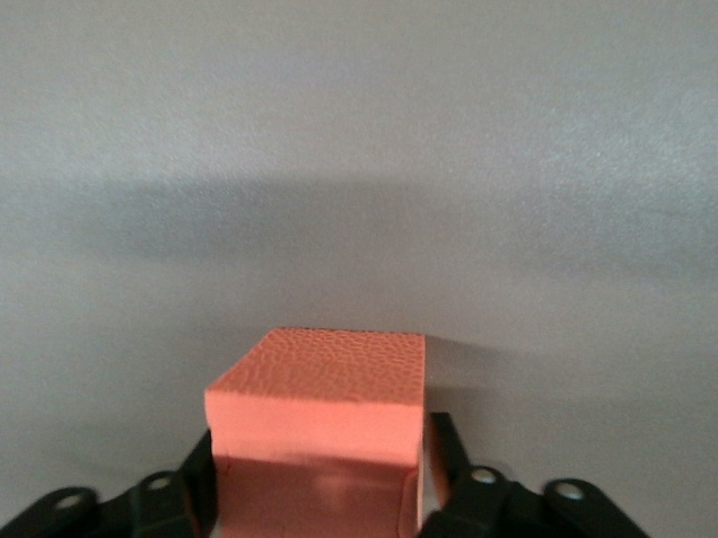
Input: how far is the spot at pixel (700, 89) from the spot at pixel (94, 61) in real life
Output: 0.210m.
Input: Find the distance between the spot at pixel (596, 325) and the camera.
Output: 0.149m.
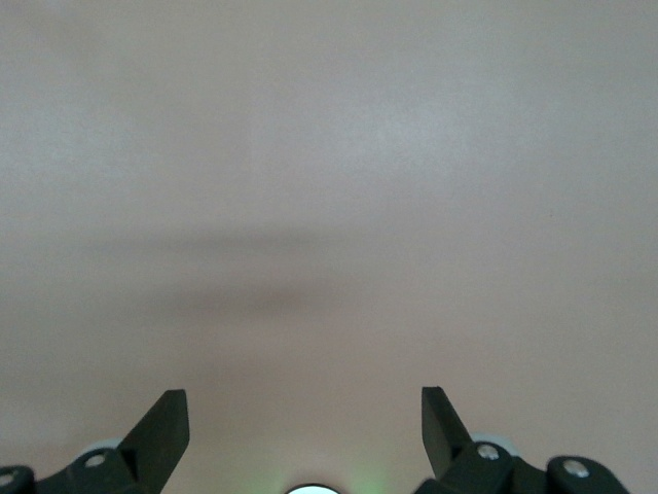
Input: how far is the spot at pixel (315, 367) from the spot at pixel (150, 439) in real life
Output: 0.568m.
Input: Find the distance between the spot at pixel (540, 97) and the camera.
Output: 0.585m.
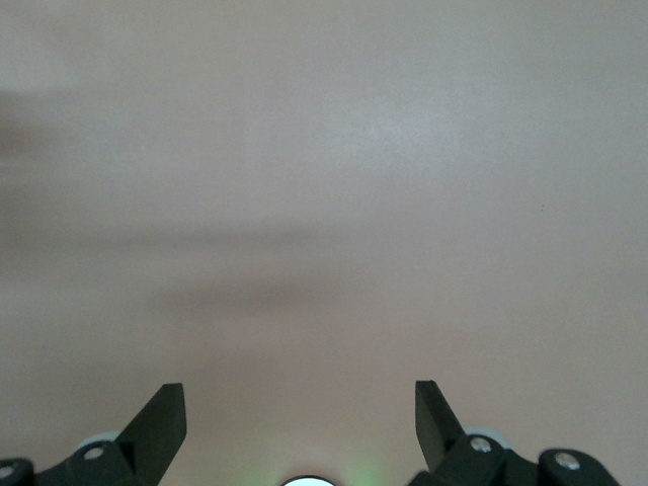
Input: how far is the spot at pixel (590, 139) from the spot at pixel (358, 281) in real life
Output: 0.418m.
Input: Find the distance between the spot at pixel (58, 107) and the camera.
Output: 0.607m.
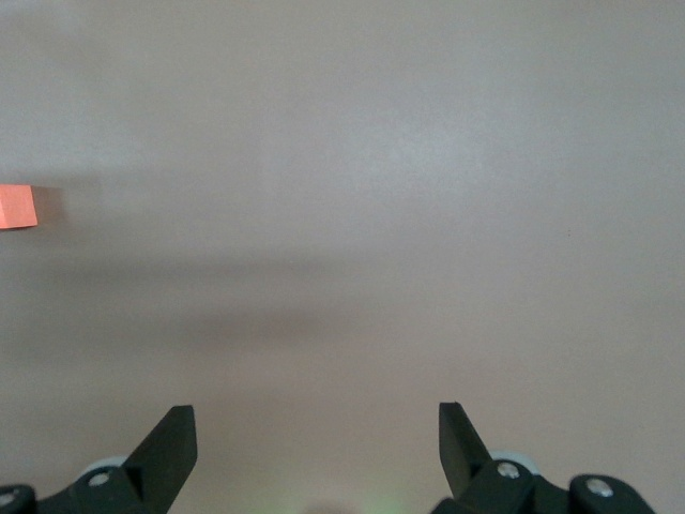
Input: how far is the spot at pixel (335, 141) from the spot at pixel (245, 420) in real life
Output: 0.474m.
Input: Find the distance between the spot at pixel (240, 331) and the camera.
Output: 0.665m.
